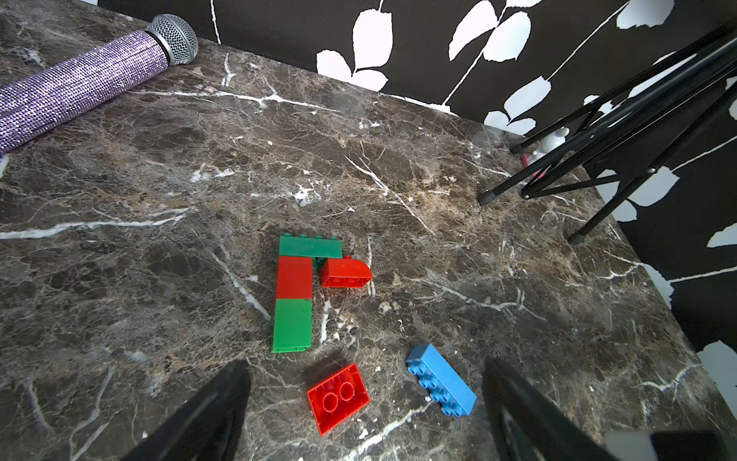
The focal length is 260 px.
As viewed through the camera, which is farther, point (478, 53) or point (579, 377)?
point (478, 53)

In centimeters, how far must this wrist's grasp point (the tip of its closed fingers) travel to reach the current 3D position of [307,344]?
14.0

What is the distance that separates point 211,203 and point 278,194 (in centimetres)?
7.1

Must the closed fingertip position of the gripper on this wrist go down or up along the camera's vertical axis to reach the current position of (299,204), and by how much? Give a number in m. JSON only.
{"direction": "up", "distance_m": 0.072}

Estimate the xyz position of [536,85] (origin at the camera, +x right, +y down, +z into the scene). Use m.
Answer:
(0.363, -0.269, 0.536)

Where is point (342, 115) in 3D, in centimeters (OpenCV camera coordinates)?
(-3.2, -16.4, 42.0)

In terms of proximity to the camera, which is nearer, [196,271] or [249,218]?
[196,271]

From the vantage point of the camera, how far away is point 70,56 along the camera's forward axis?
299 mm

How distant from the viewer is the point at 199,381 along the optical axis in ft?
0.683

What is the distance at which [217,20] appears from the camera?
40.0 cm

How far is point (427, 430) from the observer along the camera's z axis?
0.251m

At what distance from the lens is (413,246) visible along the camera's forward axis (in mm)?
350

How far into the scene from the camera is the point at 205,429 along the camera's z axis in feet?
0.232

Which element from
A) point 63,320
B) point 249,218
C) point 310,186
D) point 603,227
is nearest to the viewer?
point 63,320

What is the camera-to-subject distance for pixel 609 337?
403 millimetres

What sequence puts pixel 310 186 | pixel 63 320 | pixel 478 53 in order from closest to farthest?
pixel 63 320, pixel 310 186, pixel 478 53

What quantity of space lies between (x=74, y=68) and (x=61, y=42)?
10.9cm

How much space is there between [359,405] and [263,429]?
0.079 metres

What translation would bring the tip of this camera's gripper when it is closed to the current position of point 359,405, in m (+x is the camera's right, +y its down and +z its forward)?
(-0.002, 0.094, 0.123)

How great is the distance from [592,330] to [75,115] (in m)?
0.709

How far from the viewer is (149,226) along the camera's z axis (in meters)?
0.247

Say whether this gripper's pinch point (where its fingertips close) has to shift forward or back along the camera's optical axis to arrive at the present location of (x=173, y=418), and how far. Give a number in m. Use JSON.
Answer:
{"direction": "back", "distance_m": 0.028}

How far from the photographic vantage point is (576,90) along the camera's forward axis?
1.813 ft

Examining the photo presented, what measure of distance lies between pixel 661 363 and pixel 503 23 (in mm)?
584

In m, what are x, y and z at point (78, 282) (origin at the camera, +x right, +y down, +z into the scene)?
(-0.230, 0.045, 0.210)

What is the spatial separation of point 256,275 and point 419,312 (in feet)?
0.613
